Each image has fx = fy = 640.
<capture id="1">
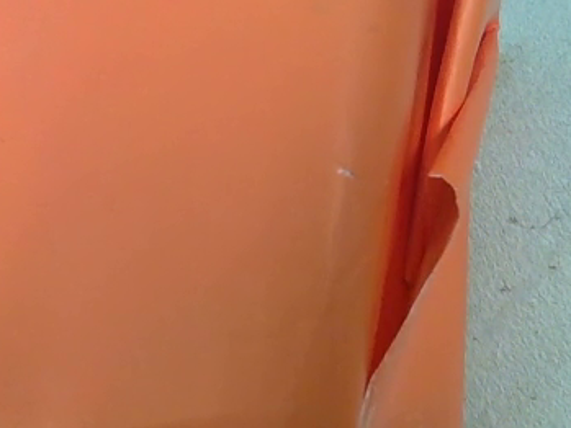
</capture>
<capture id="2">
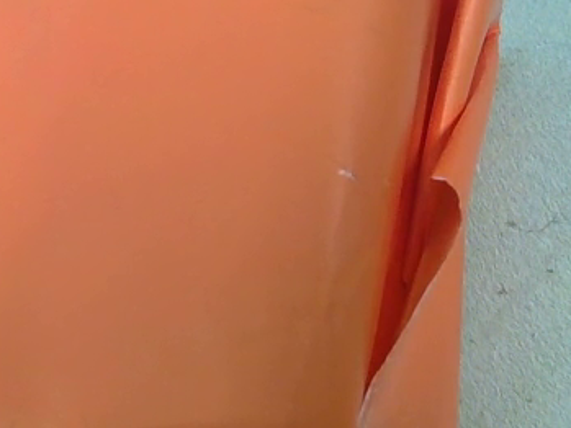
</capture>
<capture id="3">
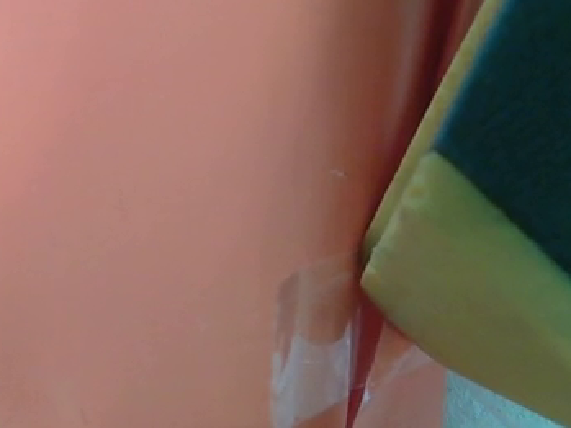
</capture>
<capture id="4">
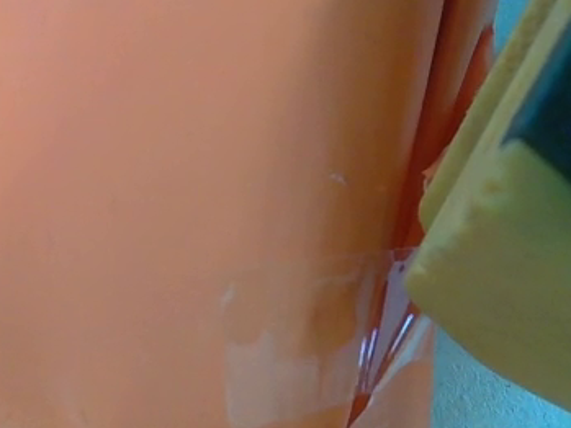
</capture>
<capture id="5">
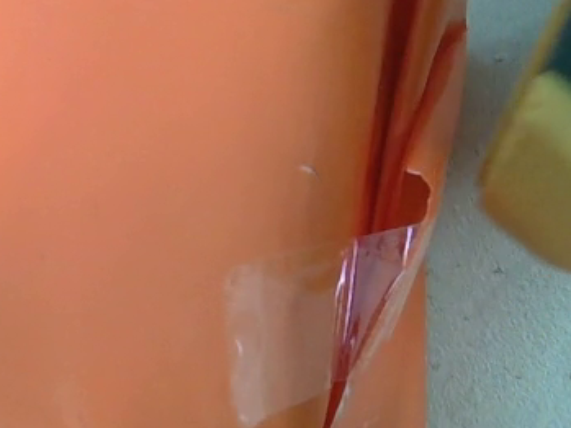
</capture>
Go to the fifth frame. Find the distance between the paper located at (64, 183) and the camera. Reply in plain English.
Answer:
Roughly 10.1cm.
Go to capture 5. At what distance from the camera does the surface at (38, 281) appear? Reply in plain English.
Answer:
It's about 9.9cm away.
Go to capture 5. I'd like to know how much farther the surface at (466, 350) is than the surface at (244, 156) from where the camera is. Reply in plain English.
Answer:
Around 5.4cm deeper.
